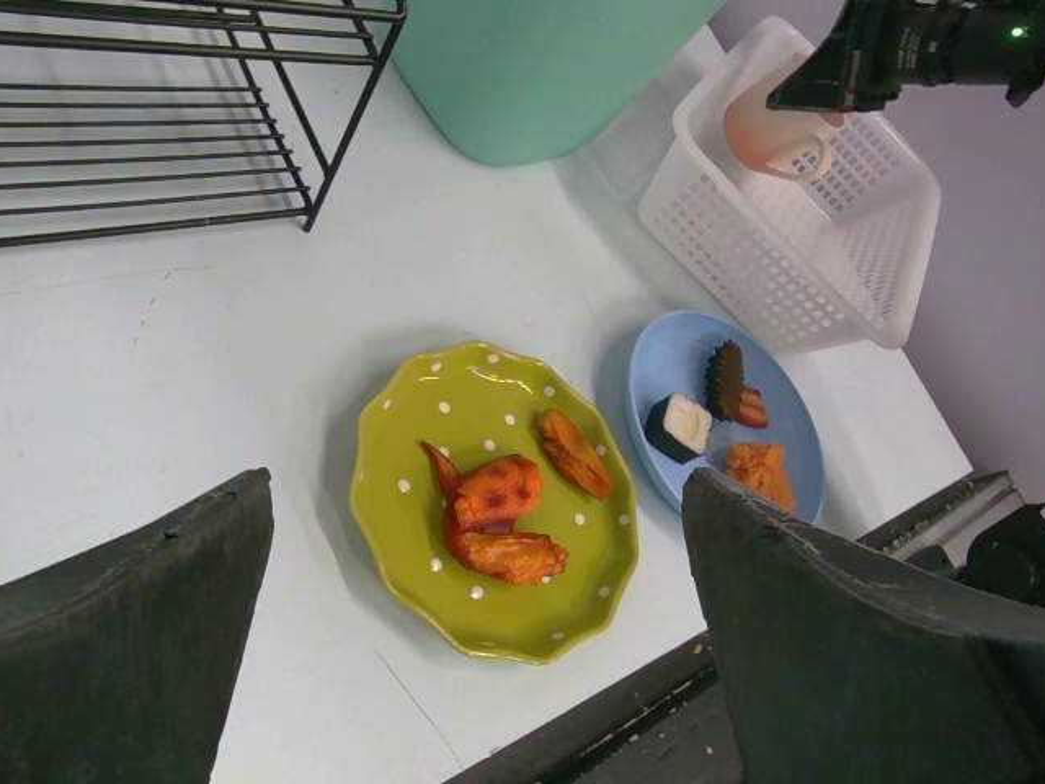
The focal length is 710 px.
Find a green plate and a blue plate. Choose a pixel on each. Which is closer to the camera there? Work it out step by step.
Green plate: pixel (466, 396), depth: about 45.2 cm
Blue plate: pixel (678, 342), depth: about 57.2 cm
Comparison: 45.2 < 57.2
Closer: green plate
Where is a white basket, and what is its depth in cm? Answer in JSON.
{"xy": [851, 221], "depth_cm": 78.9}
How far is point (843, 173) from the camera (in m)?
0.786
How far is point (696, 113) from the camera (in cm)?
58.4
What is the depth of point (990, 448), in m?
0.776
